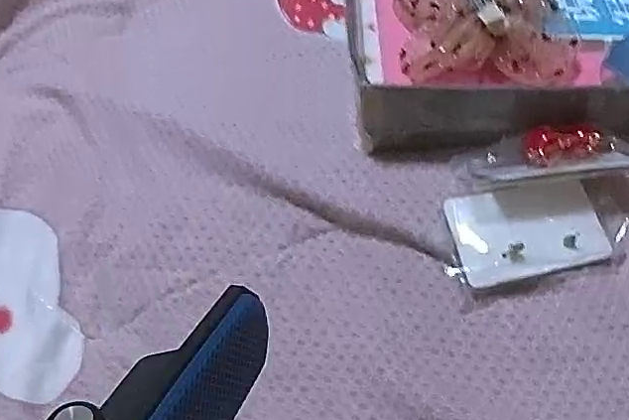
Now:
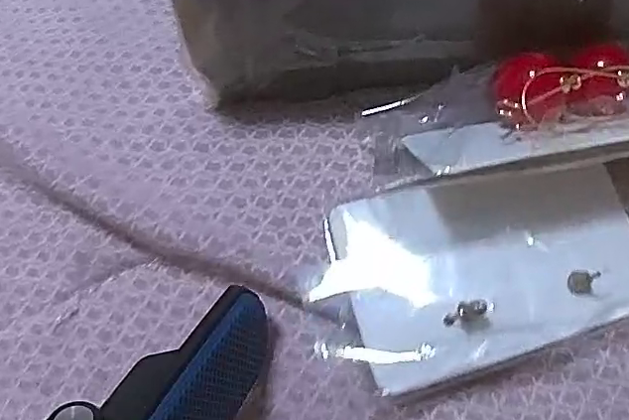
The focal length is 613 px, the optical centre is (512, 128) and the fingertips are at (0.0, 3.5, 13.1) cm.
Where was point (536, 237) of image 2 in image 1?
[547, 217]
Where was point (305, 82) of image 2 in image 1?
[422, 141]
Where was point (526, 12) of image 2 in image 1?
[541, 106]
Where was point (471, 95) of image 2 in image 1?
[512, 148]
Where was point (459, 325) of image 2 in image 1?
[509, 257]
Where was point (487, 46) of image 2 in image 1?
[519, 123]
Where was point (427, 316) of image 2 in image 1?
[493, 253]
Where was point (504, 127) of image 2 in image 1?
[530, 164]
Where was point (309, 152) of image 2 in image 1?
[425, 177]
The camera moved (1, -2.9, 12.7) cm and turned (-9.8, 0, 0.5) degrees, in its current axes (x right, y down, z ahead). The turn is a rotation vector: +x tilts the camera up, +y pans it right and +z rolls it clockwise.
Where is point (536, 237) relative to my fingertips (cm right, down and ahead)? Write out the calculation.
Same point in image 1: (547, 217)
Lens distortion: small
Corrected for the turn = (547, 217) rotated by (9.8, 0, -0.5) degrees = (547, 111)
Disparity in y = 111 - 237 = -126 px
Pixels from centre = 111 - 128 = -17 px
Depth = (focal length * move down - pixels from centre * move ahead) / disparity = (613 * (-2.9) - (-17) * 12.7) / (-126) = (-1777.7 - (-215.9)) / (-126) = -1561.8 / (-126) = 12.4 cm
Right of the camera = (x - centre x) * depth / focal length = (536 - 512) * 12.4 / 613 = 0.5 cm
Down from the camera = (y - centre y) * depth / focal length = (237 - 128) * 12.4 / 613 = 2.2 cm
Offset = (right, down, depth) - fingertips = (0.5, 2.2, 12.4) - (0.0, 3.5, 13.1) = (0.5, -1.3, -0.7) cm
Is that point where the fingertips would close? maybe
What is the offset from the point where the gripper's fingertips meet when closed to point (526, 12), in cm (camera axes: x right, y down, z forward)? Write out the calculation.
Same point in image 1: (541, 106)
Lens distortion: too large to triangulate
Estimated depth: about 13.7 cm
Right of the camera = (x - centre x) * depth / focal length = (526 - 512) * 13.7 / 613 = 0.3 cm
Down from the camera = (y - centre y) * depth / focal length = (12 - 128) * 13.7 / 613 = -2.6 cm
Offset = (right, down, depth) - fingertips = (0.3, -2.6, 13.7) - (0.0, 3.5, 13.1) = (0.3, -6.1, 0.6) cm
Is that point where the fingertips would close? no
